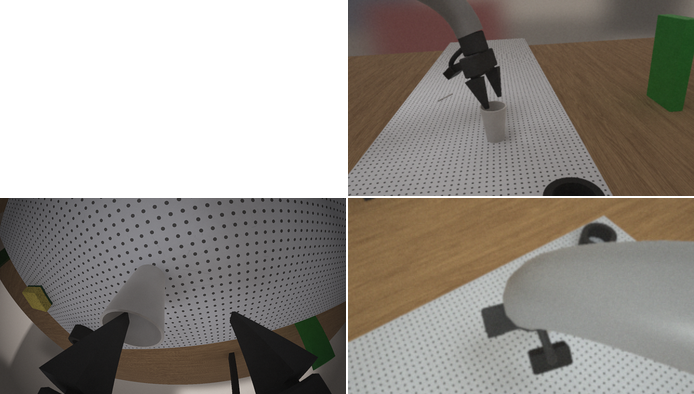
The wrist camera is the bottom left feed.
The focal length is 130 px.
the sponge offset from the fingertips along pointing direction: 4 inches
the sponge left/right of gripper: left
